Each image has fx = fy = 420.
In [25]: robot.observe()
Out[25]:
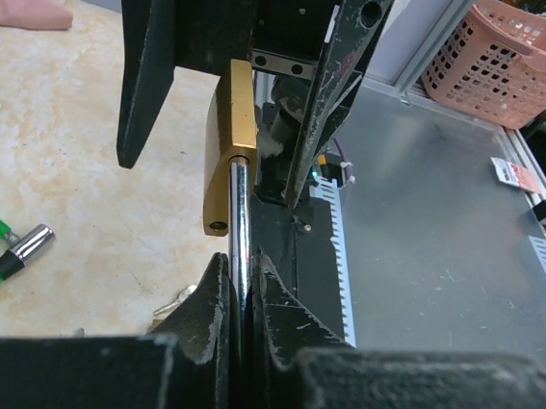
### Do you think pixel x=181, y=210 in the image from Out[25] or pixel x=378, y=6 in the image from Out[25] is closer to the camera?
pixel x=378, y=6 in the image from Out[25]

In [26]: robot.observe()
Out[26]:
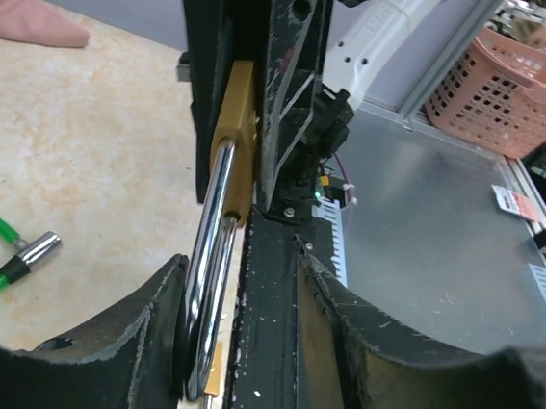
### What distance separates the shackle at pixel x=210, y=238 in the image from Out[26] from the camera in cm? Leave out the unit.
12.8

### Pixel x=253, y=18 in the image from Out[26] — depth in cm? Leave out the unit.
18.2

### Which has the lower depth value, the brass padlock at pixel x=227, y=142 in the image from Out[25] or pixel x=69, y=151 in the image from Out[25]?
brass padlock at pixel x=227, y=142 in the image from Out[25]

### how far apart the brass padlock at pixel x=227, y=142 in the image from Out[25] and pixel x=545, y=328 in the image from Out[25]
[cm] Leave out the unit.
60.1

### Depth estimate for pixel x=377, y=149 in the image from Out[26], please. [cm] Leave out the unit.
75.1

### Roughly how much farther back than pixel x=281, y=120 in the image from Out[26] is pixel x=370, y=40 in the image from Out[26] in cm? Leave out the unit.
26.5

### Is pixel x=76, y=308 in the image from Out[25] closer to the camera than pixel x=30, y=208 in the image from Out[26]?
yep

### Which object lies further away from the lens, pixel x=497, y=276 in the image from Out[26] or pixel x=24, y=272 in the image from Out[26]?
pixel x=497, y=276 in the image from Out[26]

